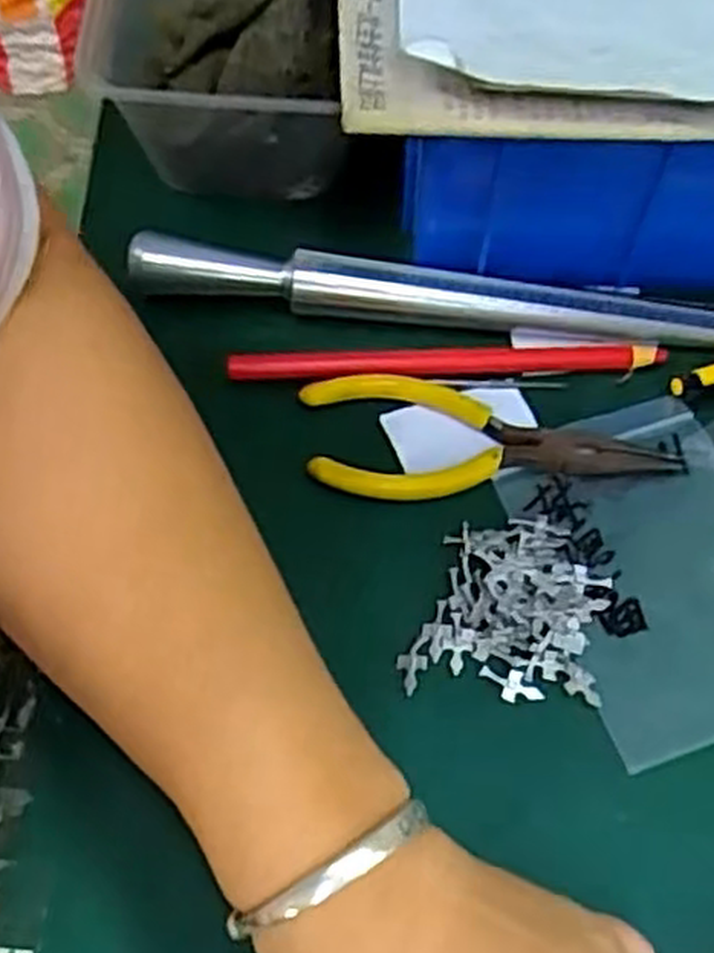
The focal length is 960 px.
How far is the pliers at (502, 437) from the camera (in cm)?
34.4
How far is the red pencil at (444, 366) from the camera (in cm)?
35.7
